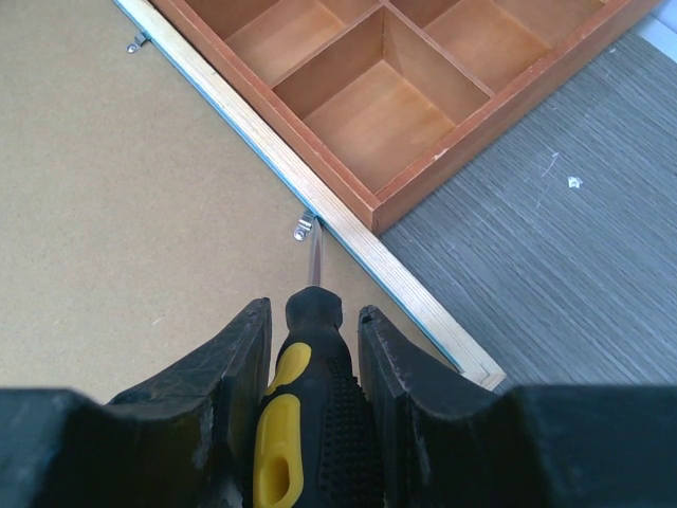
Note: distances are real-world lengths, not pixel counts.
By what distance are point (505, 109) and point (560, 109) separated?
0.066 meters

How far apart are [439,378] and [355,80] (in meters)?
0.247

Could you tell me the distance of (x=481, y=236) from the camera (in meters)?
0.264

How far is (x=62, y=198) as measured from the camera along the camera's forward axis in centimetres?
27.1

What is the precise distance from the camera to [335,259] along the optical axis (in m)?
0.257

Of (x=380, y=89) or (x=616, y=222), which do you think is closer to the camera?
(x=616, y=222)

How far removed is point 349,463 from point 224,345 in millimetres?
38

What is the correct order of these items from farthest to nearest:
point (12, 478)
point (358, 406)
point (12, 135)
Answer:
point (12, 135) → point (358, 406) → point (12, 478)

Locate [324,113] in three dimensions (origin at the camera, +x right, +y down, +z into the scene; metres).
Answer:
(-0.009, -0.088, 0.287)

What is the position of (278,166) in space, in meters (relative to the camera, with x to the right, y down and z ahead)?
(-0.034, -0.050, 0.262)

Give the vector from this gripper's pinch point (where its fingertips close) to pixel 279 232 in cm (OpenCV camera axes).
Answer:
(-2.6, -3.2, 11.3)

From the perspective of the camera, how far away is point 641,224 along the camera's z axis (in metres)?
0.264

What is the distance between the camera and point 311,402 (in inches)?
4.25

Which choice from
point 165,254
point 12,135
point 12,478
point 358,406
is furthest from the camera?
point 12,135

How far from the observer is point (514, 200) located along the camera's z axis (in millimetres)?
269

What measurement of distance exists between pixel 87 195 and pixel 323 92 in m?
0.156

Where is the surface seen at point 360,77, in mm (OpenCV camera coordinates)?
(14, -112, 294)

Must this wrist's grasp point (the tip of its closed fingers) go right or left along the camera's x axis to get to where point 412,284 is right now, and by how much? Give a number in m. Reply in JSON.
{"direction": "right", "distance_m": 0.046}

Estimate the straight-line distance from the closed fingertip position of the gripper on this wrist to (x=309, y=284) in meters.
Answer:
0.104

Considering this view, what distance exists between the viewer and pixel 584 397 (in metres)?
0.034

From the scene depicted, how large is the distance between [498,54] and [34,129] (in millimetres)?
300

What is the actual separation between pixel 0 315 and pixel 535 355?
0.981ft

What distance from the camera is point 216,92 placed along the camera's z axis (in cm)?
27.6

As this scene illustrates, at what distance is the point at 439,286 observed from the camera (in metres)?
0.256

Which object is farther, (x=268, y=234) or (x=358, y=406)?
(x=268, y=234)

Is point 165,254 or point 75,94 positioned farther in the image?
point 75,94

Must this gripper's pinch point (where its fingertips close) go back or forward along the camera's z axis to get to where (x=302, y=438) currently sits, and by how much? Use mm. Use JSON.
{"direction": "back", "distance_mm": 49}
